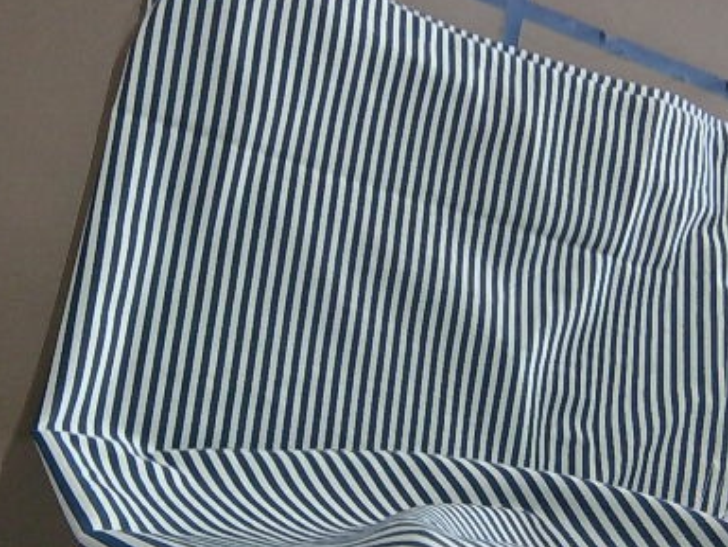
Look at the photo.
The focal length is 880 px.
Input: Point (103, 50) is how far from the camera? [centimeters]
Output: 34.9
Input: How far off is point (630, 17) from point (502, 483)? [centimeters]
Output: 24.2
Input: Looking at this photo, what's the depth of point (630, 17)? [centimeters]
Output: 44.7
